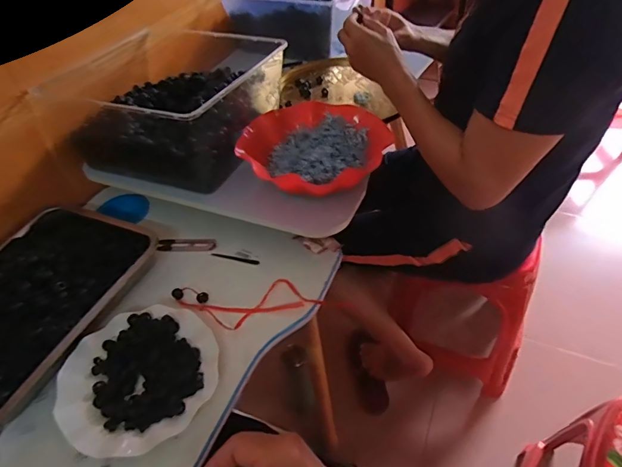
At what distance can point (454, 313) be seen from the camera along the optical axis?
1.083m

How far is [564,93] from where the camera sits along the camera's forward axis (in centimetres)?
54.8

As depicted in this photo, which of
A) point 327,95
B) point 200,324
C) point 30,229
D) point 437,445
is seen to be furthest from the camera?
point 437,445

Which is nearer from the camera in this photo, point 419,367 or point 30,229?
point 30,229

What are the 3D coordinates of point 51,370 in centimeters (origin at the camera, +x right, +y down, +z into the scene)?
(-31.3, 16.5, 50.8)

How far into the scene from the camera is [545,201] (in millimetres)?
788

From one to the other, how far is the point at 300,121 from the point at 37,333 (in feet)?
1.622

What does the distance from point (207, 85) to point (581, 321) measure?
127.9 centimetres

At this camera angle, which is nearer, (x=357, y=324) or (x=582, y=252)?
(x=357, y=324)

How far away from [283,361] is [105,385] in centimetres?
49.8

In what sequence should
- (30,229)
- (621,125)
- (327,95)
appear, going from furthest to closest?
(621,125) > (327,95) > (30,229)

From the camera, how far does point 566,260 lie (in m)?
1.372

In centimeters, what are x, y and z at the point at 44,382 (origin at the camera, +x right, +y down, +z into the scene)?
(-31.6, 17.6, 50.0)

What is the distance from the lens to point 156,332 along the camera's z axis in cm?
52.5

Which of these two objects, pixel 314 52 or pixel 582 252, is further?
pixel 582 252

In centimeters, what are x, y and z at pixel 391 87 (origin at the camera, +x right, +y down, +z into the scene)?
(13.0, -23.6, 68.1)

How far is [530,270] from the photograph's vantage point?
0.877 meters

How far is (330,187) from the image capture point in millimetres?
593

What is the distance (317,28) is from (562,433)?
3.350 ft

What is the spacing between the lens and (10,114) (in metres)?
0.628

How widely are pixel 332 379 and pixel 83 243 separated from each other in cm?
69.1

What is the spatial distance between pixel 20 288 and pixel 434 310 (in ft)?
2.944

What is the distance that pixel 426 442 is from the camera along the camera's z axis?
109.6 cm
